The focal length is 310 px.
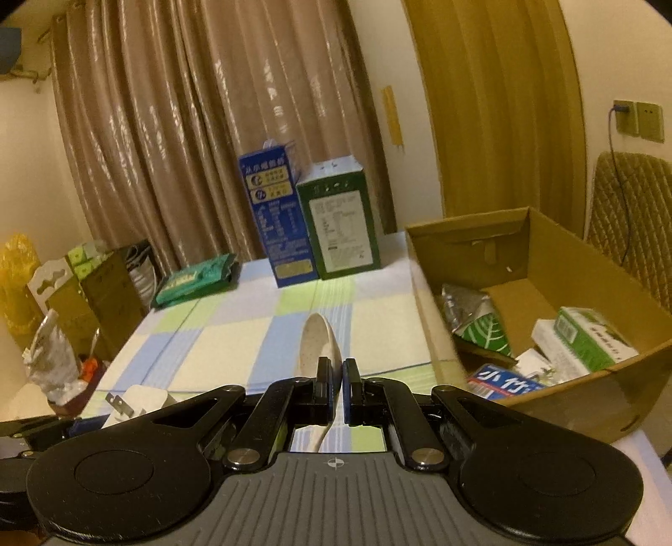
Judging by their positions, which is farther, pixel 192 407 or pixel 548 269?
pixel 548 269

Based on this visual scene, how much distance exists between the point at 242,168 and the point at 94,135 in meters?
1.59

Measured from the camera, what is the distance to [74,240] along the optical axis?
4.935 feet

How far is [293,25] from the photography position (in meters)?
1.09

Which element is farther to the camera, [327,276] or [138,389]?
[327,276]

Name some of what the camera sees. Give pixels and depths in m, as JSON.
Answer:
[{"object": "white spoon", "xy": [318, 344], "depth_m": 0.149}, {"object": "open cardboard box", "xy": [588, 261], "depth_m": 0.276}]

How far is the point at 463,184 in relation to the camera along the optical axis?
2.292 ft

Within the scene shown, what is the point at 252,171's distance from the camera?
52.5cm

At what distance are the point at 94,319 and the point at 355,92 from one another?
149.7 centimetres

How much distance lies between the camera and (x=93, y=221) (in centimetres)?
150.4

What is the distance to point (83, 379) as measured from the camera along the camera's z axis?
0.85 metres

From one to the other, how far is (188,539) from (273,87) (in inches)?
63.01

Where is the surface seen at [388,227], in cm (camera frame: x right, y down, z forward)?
(27.2, -31.9, 156.3)

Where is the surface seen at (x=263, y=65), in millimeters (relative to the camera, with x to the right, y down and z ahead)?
(-341, -1072, 1188)

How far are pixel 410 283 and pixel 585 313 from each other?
1.049ft

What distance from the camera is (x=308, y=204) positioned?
0.55 metres

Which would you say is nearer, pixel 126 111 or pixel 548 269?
pixel 548 269

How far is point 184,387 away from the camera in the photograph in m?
0.43
